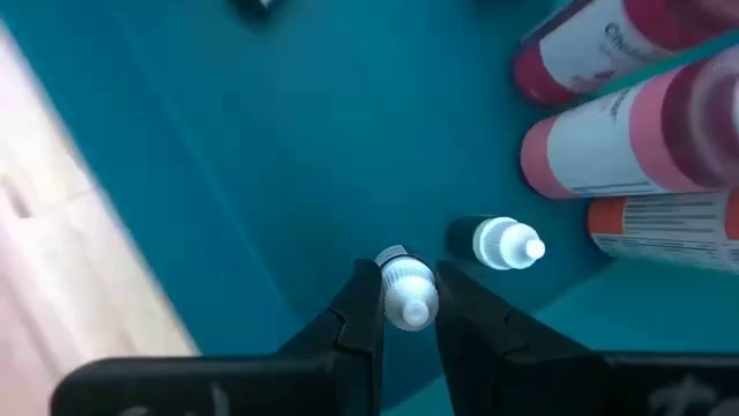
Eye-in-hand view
The width of the small white-capped bottle seen at (497, 242) is 1.9 centimeters.
